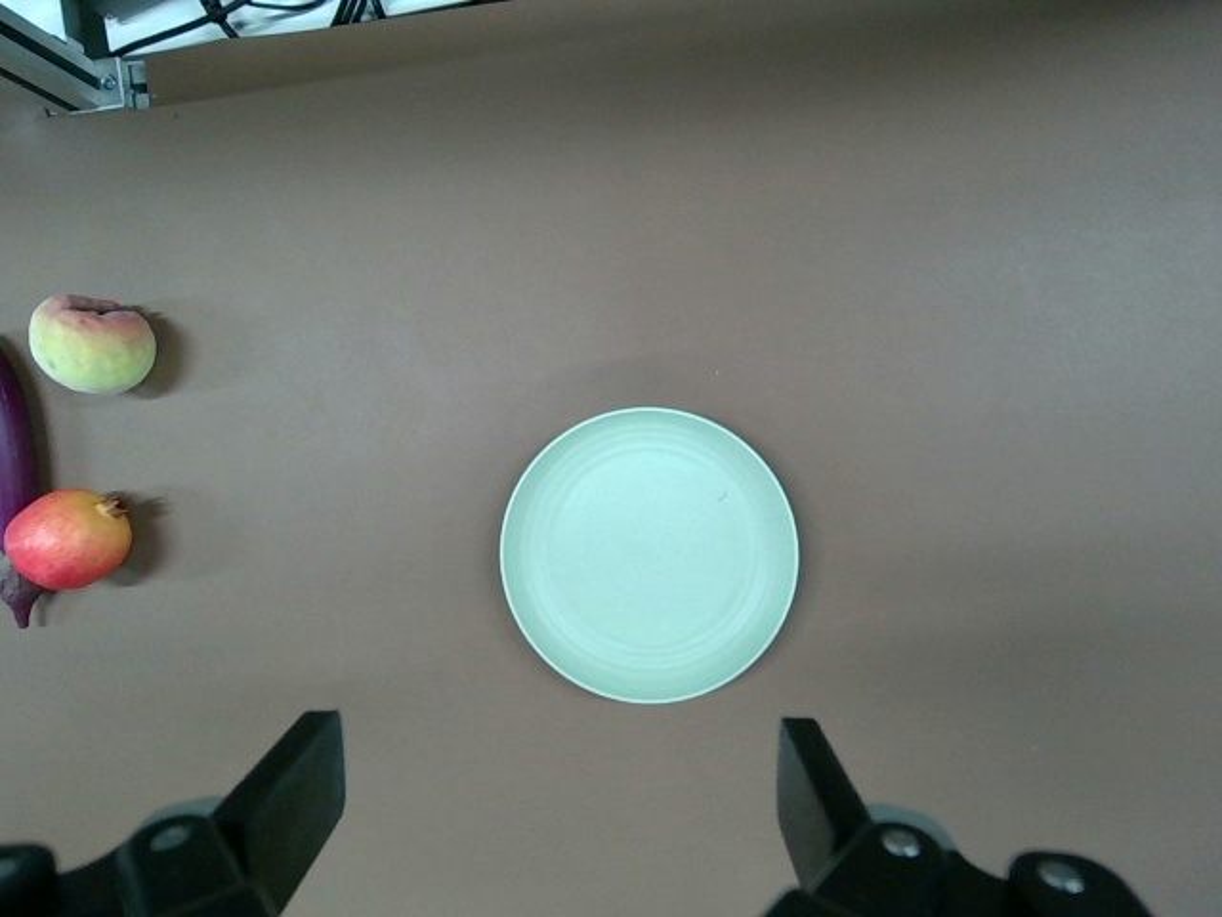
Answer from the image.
Depth reading at the eggplant located at (20, 459) in cm?
Answer: 59.9 cm
the green plate located at (652, 533) how wide
Measure in cm.
Answer: 22.5 cm
